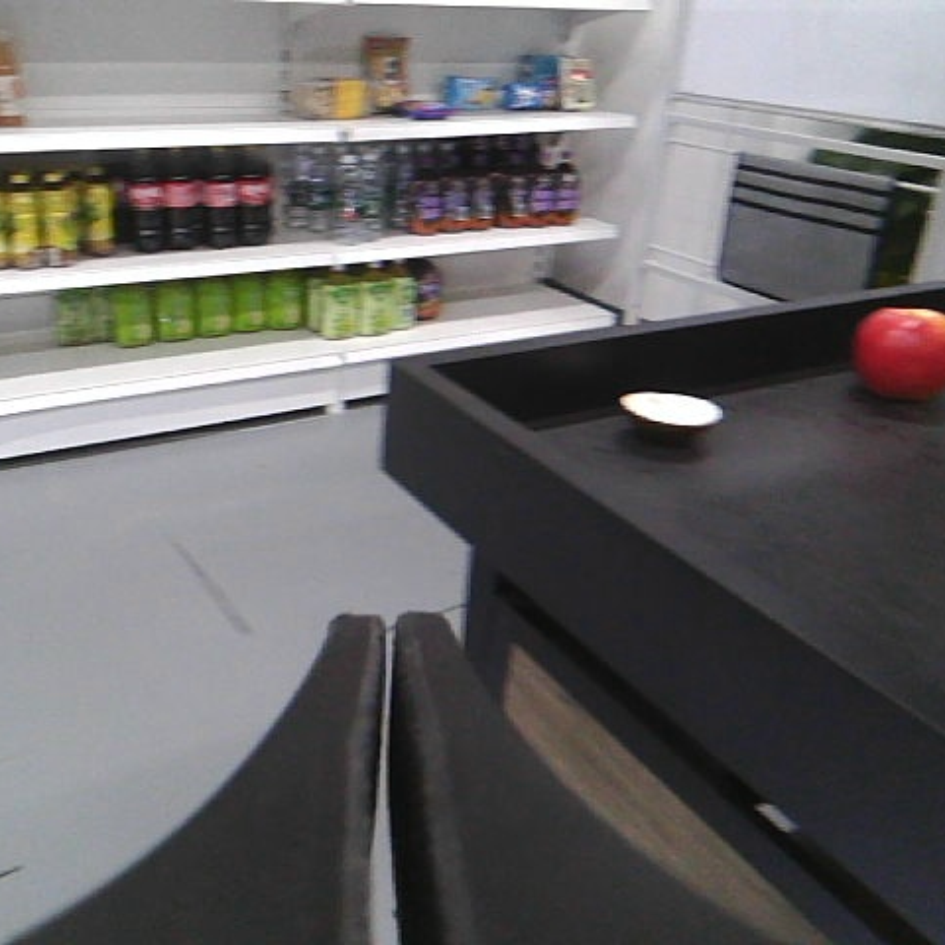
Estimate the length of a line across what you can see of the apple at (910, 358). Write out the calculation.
Real size: about 8.6 cm
Edge pixels: (910, 308), (910, 398)
Apparent size = 398 - 308 = 90 px
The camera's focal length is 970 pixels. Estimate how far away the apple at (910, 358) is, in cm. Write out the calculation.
Depth = focal length * real size / apparent size = 970 * 8.6 / 90 = 92.7 cm
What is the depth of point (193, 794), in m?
1.38
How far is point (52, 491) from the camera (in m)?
2.20
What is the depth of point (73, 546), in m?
1.99
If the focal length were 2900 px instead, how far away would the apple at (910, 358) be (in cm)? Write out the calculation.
Depth = focal length * real size / apparent size = 2900 * 8.6 / 90 = 277.1 cm
